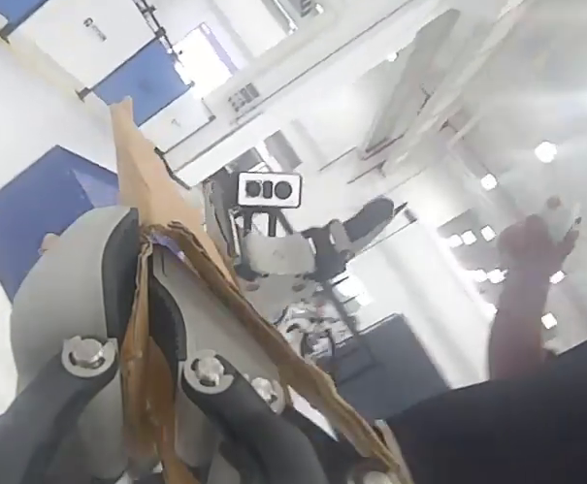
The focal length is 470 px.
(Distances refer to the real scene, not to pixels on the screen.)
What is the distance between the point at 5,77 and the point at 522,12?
590.7 cm

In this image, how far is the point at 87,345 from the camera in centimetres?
8.4

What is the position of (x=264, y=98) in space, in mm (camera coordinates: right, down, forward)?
(-384, -1944, 6515)

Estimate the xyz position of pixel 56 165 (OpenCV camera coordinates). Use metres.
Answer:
(-0.375, -0.128, 0.694)

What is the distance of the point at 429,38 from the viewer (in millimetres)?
6930

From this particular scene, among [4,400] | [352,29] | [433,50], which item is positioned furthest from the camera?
[433,50]

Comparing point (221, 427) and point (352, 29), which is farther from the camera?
point (352, 29)

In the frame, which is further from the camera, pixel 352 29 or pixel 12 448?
pixel 352 29

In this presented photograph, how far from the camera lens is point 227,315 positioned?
4.59 inches

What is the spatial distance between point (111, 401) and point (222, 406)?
0.072 feet

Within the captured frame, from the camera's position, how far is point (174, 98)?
18.602 ft

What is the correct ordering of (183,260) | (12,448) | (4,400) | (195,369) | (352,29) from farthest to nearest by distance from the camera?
(352,29) → (4,400) → (183,260) → (195,369) → (12,448)

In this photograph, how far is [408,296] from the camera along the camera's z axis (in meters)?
6.48

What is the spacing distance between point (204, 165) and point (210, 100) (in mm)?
896

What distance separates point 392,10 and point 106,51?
11.649 ft

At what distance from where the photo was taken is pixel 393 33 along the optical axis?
6222 mm

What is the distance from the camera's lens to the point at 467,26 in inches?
253.67

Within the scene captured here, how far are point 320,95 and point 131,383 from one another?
22.038ft

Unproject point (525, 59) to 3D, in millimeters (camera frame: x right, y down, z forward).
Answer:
(2721, -2185, 6508)

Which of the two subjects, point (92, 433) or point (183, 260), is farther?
point (183, 260)

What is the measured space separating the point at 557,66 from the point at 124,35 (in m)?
4.86

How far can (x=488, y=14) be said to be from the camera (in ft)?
19.44

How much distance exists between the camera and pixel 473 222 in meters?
7.38
